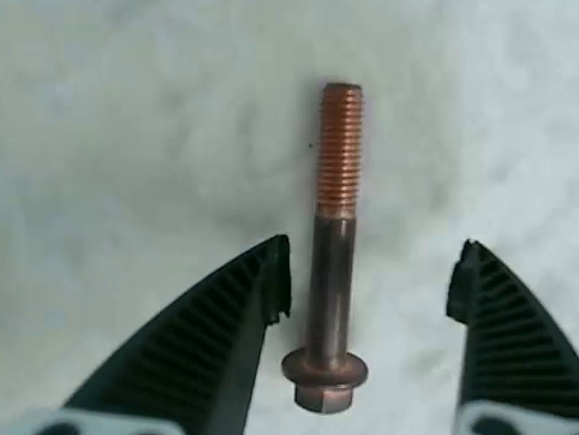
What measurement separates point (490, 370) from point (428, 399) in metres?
0.058

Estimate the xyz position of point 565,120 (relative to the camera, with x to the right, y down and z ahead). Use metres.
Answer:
(0.071, -0.025, 0.135)

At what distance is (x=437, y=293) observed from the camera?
14.0 centimetres

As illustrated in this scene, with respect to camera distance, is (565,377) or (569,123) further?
(569,123)

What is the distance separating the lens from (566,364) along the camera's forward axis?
0.294ft

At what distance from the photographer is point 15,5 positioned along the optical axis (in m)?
0.122

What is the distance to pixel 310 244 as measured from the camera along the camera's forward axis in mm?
136

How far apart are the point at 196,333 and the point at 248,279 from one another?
0.019m

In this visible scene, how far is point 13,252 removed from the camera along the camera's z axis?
13.1 centimetres

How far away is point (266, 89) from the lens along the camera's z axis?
129 millimetres

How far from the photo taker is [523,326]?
0.100 m

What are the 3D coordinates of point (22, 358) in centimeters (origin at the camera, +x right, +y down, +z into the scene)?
(-6.3, 3.3, 13.5)

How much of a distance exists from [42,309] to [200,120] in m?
0.058

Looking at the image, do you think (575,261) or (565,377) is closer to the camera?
(565,377)

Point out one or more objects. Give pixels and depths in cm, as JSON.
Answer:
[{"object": "bare bolt", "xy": [334, 256], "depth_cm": 13.1}]

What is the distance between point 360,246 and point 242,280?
1.36 inches

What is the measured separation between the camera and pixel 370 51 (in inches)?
5.09

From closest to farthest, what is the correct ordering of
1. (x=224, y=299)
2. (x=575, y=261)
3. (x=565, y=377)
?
(x=565, y=377)
(x=224, y=299)
(x=575, y=261)
